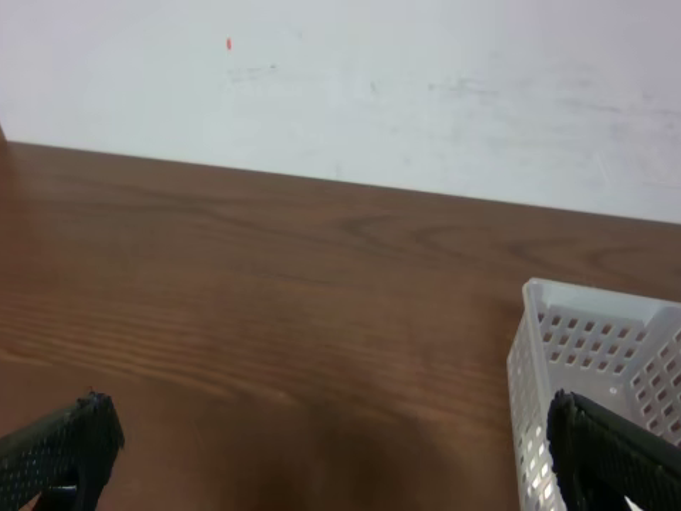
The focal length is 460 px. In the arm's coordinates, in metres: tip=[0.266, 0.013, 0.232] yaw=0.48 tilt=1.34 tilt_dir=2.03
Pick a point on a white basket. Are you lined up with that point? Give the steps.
White basket: pixel (616, 347)
Spot straight below the gripper: below the picture
Offset right in the picture ≈ 0.256 m
Offset up in the picture ≈ 0.195 m
Picture right, in the arm's axes = (cos(yaw), sin(yaw)) = (cos(0.48), sin(0.48)) = (0.887, 0.462)
Picture up, in the arm's axes = (-sin(yaw), cos(yaw)) = (-0.462, 0.887)
Move = offset right · picture right + offset up · picture up = 0.256 · (0.887, 0.462) + 0.195 · (-0.462, 0.887) = (0.137, 0.291) m
Target = tip + move = (0.266, 0.013) + (0.137, 0.291) = (0.403, 0.304) m
Length of the move = √(0.137² + 0.291²) = 0.322 m
Lined up (within 0.02 m)? 0.322 ≥ 0.02, so no
